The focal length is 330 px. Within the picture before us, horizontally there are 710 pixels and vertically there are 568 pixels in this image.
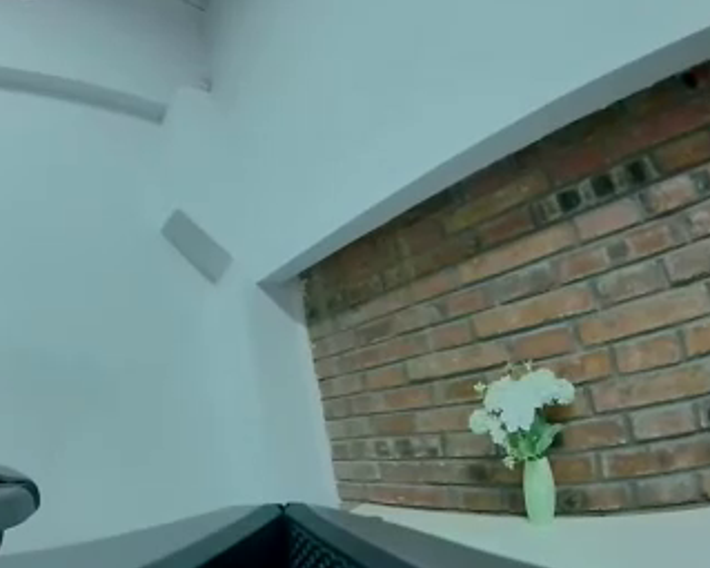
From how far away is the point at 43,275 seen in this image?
1.961 ft

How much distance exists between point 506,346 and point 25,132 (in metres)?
1.35

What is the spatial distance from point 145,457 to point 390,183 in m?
0.82

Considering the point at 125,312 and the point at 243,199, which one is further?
the point at 243,199

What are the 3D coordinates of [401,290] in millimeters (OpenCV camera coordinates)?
(110, 15, 804)

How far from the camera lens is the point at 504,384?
1.888 feet

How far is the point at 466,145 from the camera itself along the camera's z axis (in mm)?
574

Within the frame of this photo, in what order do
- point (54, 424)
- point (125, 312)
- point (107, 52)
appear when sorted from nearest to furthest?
point (54, 424), point (125, 312), point (107, 52)

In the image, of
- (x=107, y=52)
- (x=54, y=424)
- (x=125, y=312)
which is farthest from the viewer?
(x=107, y=52)

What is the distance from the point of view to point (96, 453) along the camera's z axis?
541 millimetres

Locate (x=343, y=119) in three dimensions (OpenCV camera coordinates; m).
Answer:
(-0.016, -0.375, 0.749)

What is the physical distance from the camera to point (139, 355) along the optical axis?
712 mm

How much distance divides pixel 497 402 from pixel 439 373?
191mm

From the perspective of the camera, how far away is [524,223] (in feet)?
2.11

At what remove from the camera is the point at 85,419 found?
1.818 feet

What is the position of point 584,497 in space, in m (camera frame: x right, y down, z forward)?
(0.432, 0.358, 0.490)

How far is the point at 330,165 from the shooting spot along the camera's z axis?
2.515 ft

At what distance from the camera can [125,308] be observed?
2.399 ft

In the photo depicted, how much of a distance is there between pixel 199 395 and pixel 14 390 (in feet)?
1.49

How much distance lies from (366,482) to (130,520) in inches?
23.59

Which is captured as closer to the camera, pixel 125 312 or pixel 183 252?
pixel 125 312

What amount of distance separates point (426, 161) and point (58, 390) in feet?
2.95

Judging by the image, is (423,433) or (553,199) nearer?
(553,199)
